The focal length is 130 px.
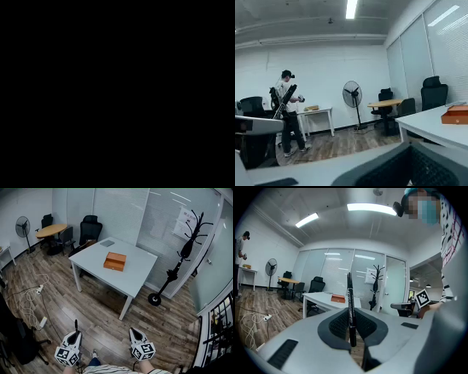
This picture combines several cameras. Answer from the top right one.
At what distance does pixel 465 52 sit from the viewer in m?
1.12

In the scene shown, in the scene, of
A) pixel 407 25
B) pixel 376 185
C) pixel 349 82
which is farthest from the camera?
pixel 349 82

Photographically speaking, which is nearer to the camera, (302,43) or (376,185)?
(376,185)

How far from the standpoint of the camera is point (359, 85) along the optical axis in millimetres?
4287

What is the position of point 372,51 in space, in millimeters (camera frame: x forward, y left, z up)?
(4248, -629, 1405)

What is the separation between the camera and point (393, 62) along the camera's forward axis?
3.63 metres

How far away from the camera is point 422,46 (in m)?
2.05

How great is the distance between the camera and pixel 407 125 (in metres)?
0.97

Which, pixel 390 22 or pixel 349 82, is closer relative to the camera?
pixel 390 22

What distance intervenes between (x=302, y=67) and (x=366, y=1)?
2888 mm

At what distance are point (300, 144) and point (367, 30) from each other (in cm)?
387.9

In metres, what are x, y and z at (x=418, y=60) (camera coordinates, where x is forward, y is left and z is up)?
(2.279, -1.290, 0.649)

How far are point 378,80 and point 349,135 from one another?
1.93 metres

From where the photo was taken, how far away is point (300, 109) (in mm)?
4405

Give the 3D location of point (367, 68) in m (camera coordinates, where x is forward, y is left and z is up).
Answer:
(4.259, -0.504, 0.808)

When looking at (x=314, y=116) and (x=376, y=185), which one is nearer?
(x=376, y=185)

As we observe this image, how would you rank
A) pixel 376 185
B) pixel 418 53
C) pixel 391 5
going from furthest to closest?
pixel 391 5
pixel 418 53
pixel 376 185

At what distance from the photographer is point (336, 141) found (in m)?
3.31

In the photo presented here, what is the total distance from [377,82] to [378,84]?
0.263 ft

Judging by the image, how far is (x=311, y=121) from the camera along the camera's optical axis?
4.33 m

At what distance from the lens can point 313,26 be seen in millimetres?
4330

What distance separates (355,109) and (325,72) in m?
1.52

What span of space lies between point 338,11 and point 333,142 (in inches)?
153.50
